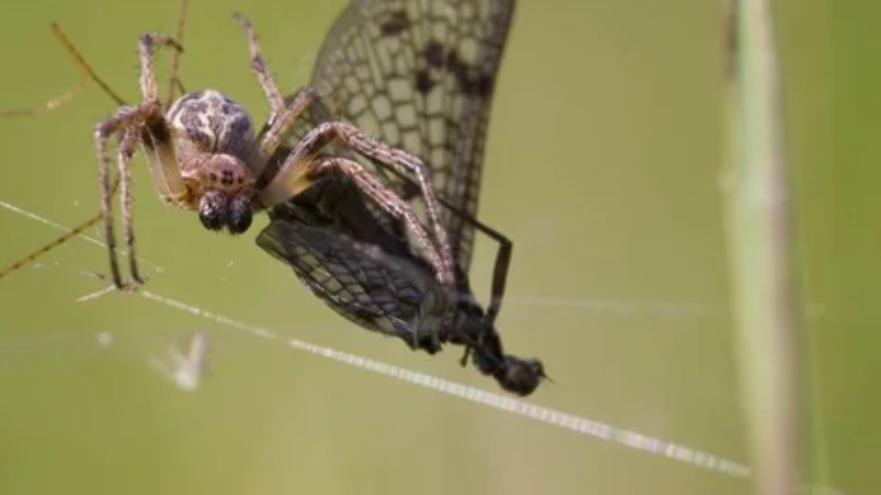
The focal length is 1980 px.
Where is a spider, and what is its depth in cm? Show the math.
Pixel: (244, 160)
Edge pixels: (95, 134), (434, 198)
Apparent size = sqrt((434 - 95)^2 + (198 - 134)^2) = 345 px
Real size: about 1.2 cm
Depth = focal length * real size / apparent size = 1980 * 1.2 / 345 = 6.9 cm
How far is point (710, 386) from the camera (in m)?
0.078
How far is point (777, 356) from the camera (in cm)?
3.8
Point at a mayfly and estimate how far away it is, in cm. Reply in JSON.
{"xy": [421, 114], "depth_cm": 6.9}
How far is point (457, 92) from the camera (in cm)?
6.9
